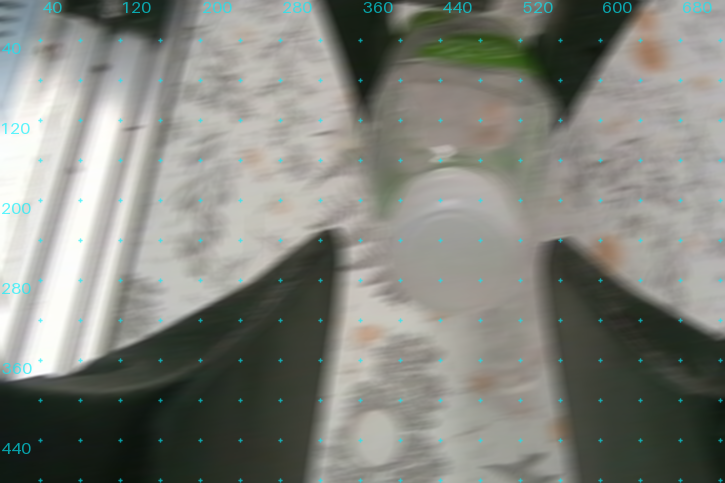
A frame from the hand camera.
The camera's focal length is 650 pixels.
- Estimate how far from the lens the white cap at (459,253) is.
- Roughly 15 cm
